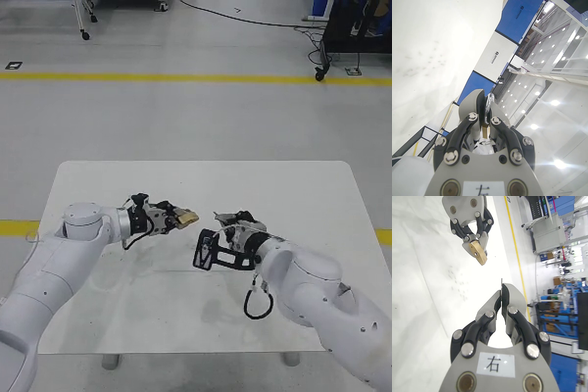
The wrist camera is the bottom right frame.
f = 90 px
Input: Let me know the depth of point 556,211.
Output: 1.87 m
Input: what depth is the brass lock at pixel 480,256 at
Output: 0.17 m
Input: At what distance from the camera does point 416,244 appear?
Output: 0.23 m
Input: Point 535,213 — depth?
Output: 1.92 m
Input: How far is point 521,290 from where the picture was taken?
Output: 1.95 m
